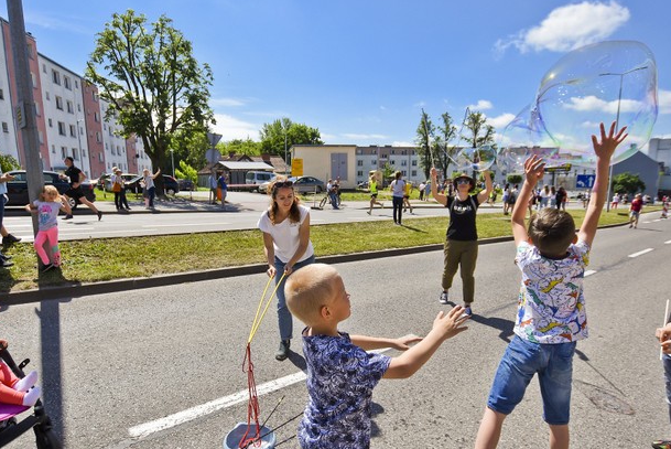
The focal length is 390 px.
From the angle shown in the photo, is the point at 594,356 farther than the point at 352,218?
No

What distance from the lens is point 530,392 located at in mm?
3735

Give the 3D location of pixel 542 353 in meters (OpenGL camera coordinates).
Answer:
(1.22, -0.76, -2.32)

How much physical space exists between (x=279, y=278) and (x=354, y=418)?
9.03 ft

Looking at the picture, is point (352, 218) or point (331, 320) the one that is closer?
point (331, 320)

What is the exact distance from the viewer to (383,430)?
3.04 m

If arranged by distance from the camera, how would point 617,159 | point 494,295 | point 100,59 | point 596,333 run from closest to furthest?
point 617,159 < point 596,333 < point 494,295 < point 100,59

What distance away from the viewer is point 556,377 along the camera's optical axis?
92.3 inches

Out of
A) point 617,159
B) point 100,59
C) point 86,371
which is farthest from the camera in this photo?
point 100,59

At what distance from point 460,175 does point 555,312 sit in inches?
158

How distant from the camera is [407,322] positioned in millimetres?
5548

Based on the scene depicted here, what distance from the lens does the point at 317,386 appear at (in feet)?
5.61

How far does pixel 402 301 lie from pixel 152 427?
4.43 m

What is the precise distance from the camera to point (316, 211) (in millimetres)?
21705

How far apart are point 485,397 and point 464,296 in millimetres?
2696

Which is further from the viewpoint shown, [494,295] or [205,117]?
[205,117]

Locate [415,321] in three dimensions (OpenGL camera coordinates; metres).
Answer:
(1.15, -1.40, -5.61)

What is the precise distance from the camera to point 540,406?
349cm

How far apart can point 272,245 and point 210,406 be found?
5.75 ft

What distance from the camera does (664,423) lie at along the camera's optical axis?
331cm

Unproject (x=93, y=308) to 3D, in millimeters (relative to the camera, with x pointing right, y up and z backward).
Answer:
(-3529, -1218, -5505)

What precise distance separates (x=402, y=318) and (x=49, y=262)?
6.01m

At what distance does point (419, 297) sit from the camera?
6.85 m
